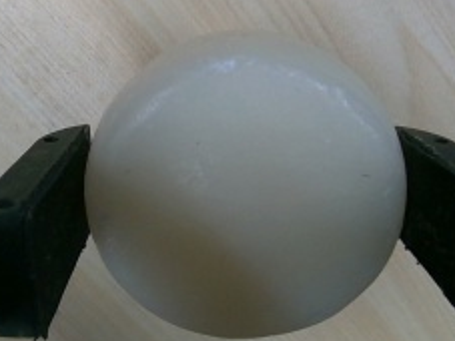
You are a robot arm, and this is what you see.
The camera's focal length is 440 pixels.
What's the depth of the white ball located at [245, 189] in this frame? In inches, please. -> 3.1 in
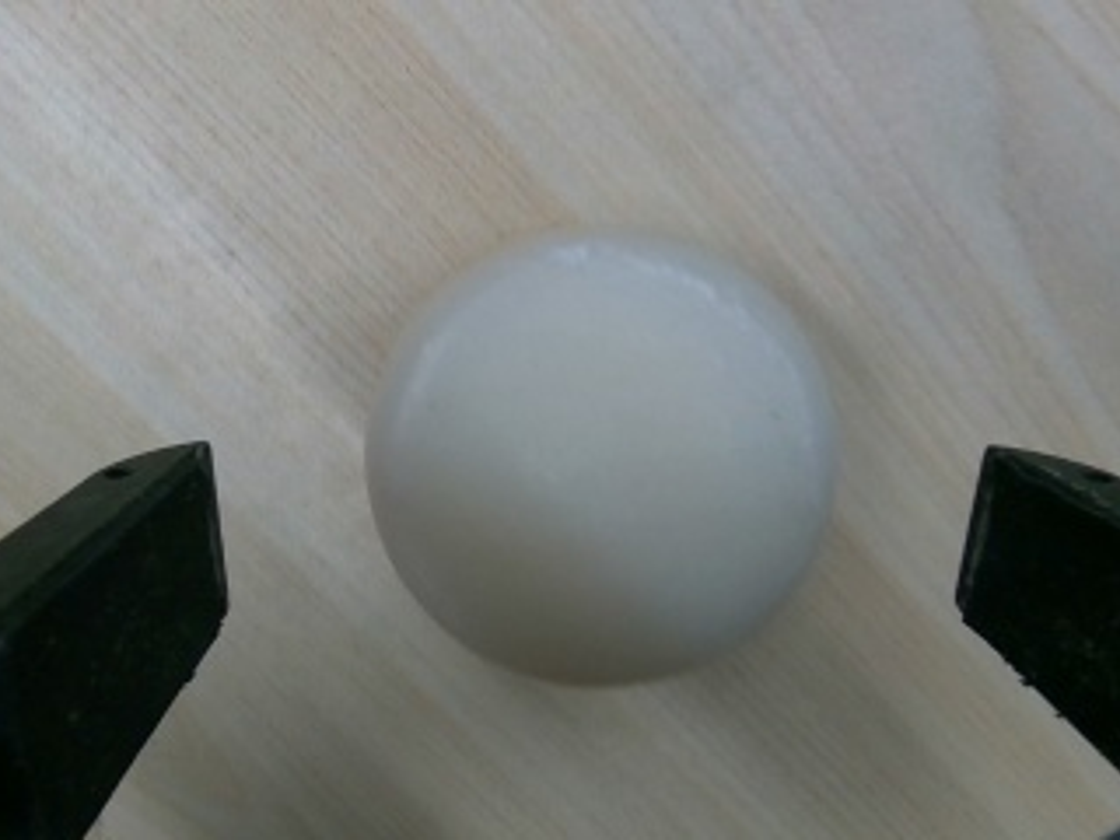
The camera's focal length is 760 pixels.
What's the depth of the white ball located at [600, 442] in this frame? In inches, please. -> 5.3 in
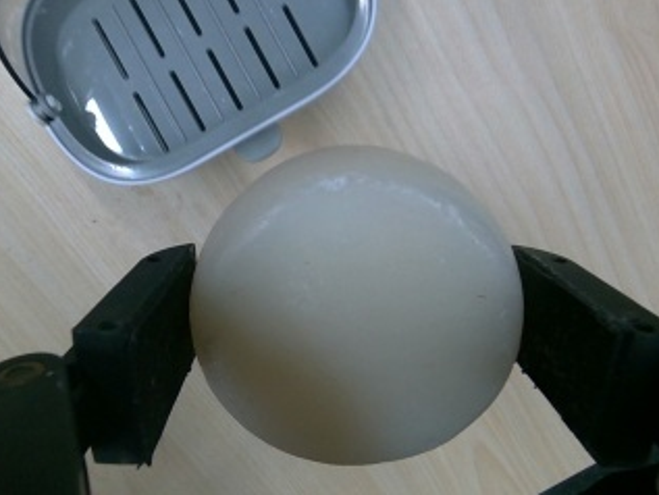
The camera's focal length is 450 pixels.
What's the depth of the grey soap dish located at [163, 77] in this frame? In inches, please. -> 7.0 in
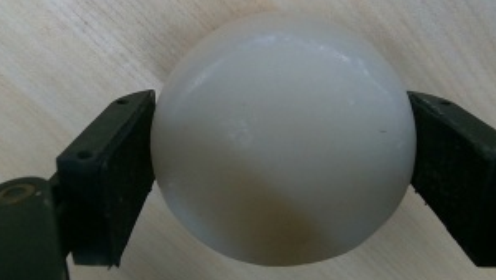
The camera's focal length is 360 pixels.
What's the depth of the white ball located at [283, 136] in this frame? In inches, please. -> 3.1 in
